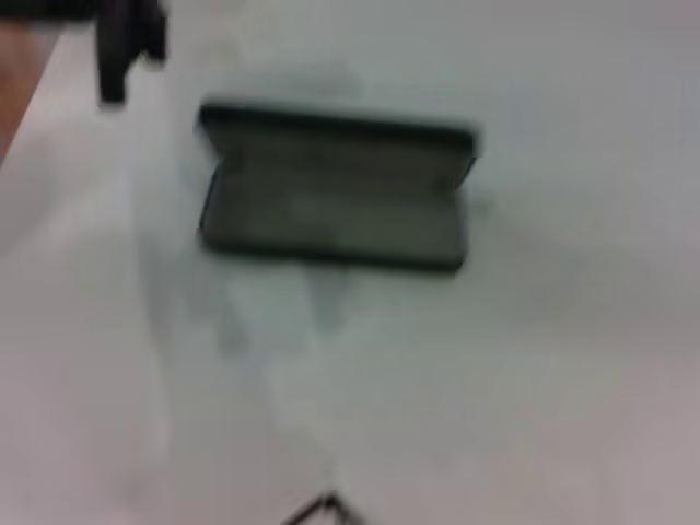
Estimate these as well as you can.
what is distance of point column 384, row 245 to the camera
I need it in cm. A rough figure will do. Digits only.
41
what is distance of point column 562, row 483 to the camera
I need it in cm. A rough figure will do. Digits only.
33
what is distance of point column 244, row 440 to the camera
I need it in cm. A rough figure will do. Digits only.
33
